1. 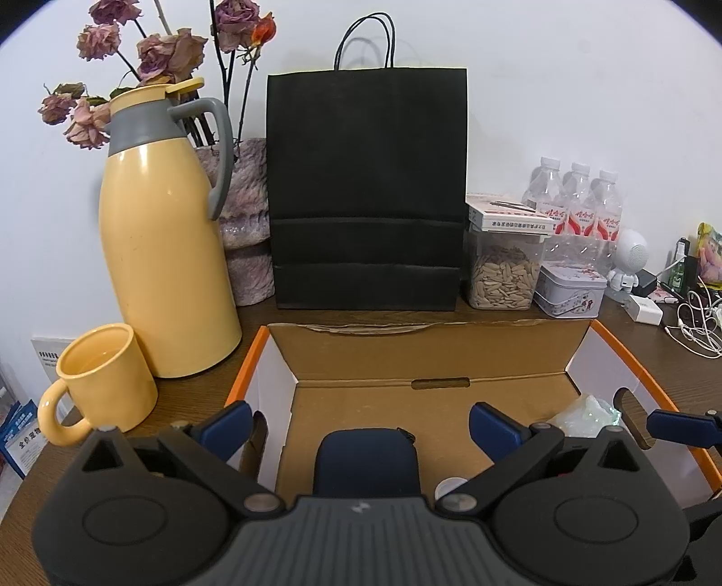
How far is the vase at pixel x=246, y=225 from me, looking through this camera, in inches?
16.4 inches
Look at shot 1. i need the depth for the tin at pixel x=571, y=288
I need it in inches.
16.3 inches
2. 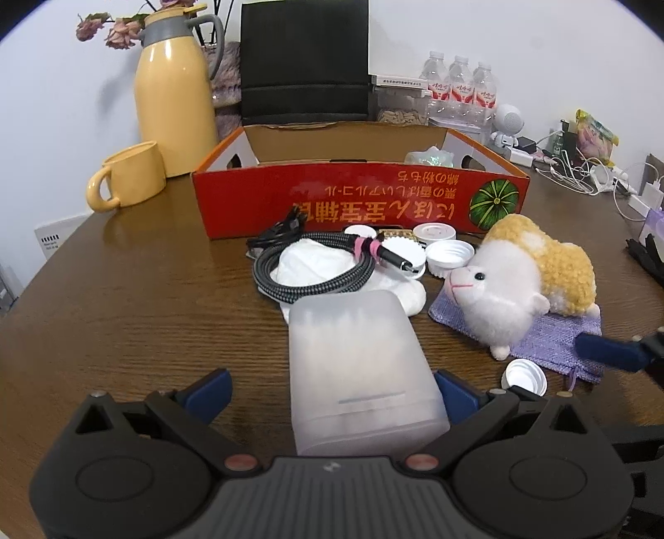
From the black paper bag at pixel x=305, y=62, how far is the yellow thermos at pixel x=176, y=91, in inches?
10.1 inches
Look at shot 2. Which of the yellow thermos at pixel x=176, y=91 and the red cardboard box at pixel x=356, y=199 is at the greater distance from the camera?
The yellow thermos
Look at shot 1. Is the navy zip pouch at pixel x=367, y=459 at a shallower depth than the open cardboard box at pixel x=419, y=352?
Yes
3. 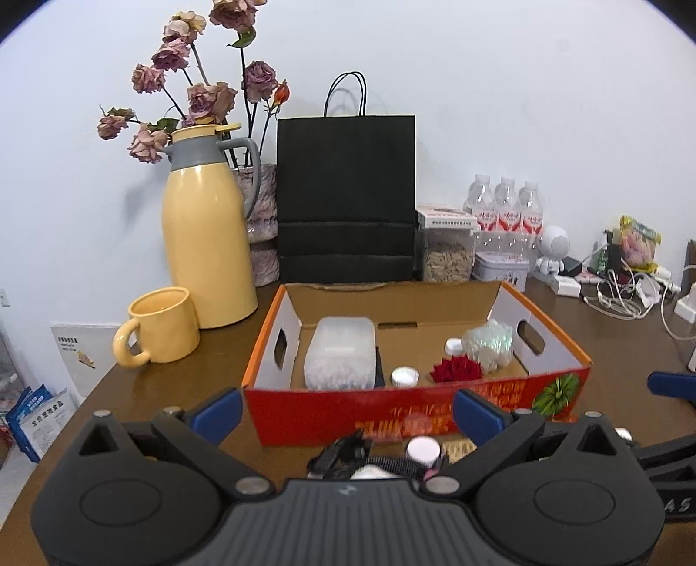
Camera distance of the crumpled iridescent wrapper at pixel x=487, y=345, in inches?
13.2 inches
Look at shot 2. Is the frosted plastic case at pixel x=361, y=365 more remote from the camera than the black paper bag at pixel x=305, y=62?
No
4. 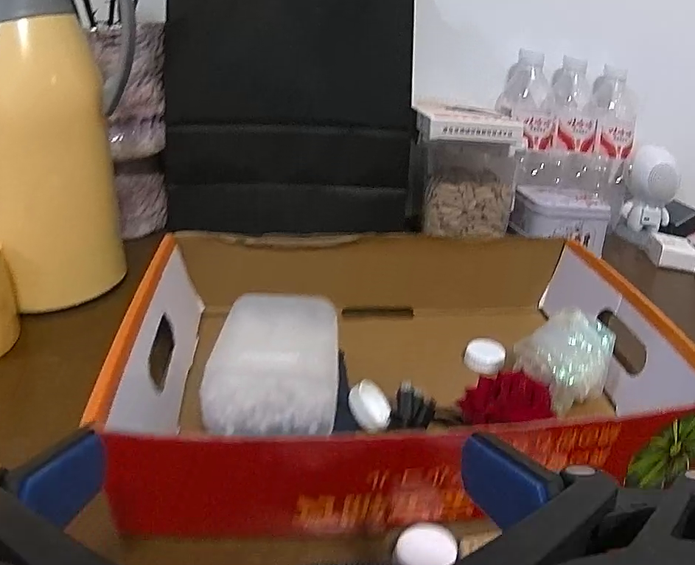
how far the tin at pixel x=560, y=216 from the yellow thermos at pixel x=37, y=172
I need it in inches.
20.6 inches
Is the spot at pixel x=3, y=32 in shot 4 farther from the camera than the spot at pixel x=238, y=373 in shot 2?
Yes
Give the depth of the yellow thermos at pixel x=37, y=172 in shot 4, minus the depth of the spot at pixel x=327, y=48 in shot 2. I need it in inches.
-2.6 inches
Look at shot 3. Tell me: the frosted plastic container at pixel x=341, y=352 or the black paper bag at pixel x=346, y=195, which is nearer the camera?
The frosted plastic container
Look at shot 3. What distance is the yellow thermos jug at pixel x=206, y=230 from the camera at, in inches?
16.7 inches
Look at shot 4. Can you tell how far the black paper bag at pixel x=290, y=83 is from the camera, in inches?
20.8 inches
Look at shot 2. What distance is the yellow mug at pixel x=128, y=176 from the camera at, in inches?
13.7 inches
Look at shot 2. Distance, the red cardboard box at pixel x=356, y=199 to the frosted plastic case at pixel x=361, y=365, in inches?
7.1 inches
